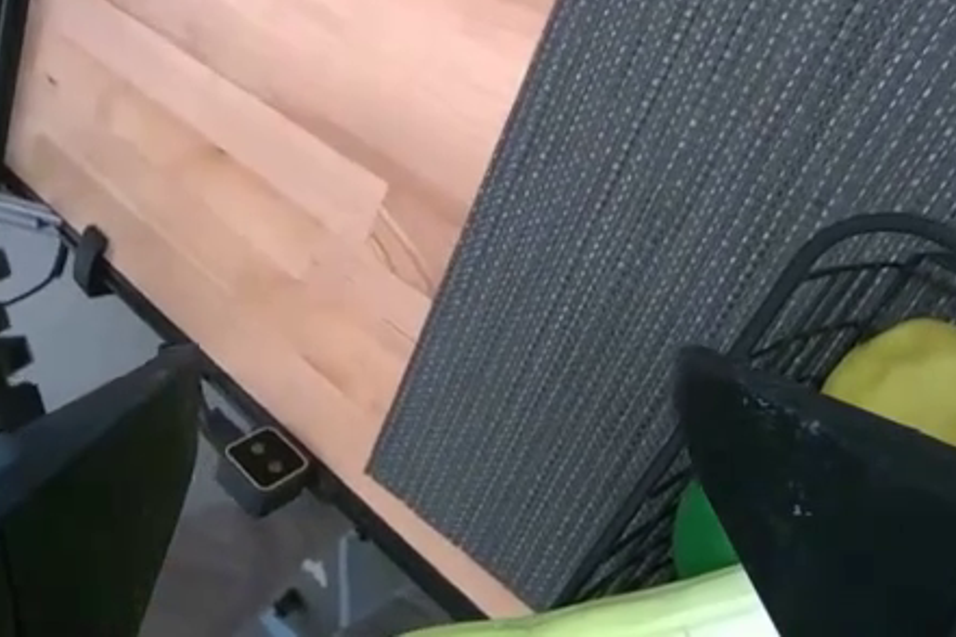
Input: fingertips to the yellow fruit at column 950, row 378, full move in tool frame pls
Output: right by 0.172 m, down by 0.061 m, forward by 0.100 m
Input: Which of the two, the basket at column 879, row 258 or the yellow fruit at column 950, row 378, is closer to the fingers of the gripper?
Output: yellow fruit
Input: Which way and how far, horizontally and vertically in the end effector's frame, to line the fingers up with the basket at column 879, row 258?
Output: right by 0.188 m, down by 0.045 m
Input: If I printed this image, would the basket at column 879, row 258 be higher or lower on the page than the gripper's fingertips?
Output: higher
